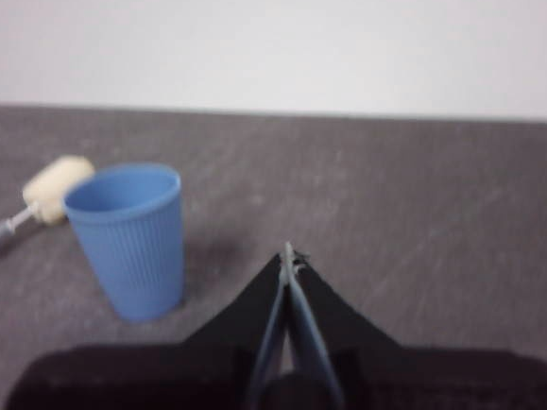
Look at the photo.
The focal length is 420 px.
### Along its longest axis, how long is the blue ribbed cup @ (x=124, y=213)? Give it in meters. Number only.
0.120

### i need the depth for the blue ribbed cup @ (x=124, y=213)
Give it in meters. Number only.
0.279

